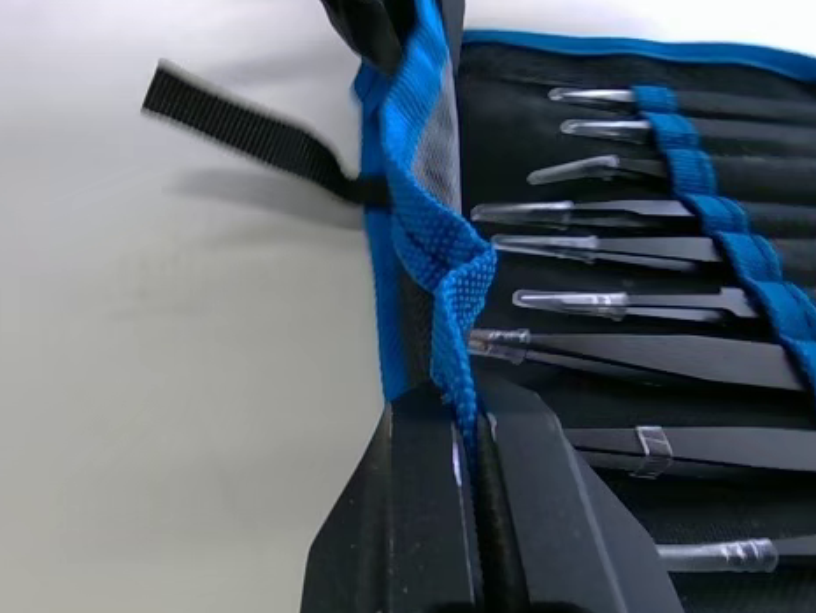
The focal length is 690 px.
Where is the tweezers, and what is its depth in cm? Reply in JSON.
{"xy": [653, 359], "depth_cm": 14.9}
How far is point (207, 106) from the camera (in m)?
0.195
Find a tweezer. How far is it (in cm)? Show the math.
Pixel: (720, 306)
Edges: (518, 307), (750, 305)
Size in the image = sqrt((750 - 518)^2 + (307 - 305)^2) = 232 px
Physical size ≈ 5.7 cm
Distance = focal length * physical size / size in the image = 690 * 5.7 / 232 = 17.0 cm
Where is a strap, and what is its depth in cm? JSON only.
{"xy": [181, 99], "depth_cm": 19.6}
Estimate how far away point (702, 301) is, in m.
0.165
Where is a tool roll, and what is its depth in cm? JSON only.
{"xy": [685, 241], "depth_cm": 17.8}
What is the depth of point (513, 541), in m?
0.062
